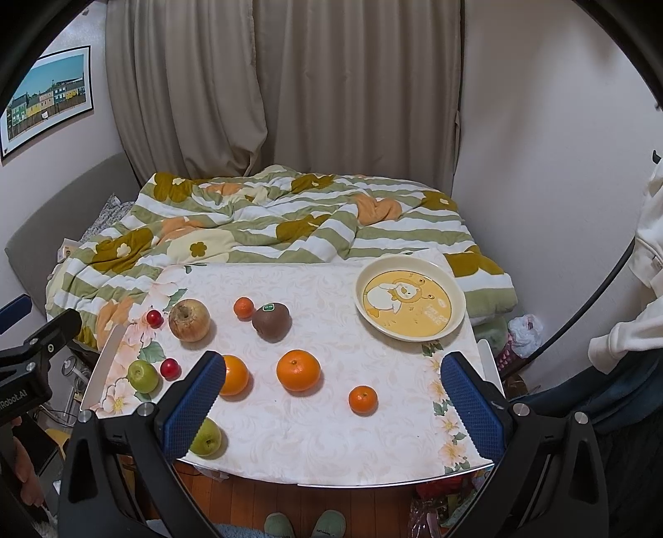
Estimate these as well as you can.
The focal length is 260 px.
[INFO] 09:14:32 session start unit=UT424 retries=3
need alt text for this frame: Wrist-camera view of loose fruit scattered on a table beside a bed in a small room.
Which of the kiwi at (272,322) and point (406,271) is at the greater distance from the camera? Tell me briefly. point (406,271)
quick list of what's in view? Assorted fruit and a yellow-centred dish on a floral table, with a bed, curtains and a framed picture behind.
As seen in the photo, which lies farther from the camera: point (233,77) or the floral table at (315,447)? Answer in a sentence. Point (233,77), it's more distant.
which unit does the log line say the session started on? The log line gives the unit as UT424.
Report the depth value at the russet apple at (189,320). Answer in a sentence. Its depth is about 35.1 cm.
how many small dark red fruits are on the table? There are two small dark red fruits on the table.
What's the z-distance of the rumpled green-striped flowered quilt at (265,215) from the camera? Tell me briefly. Looks like 98.2 cm.
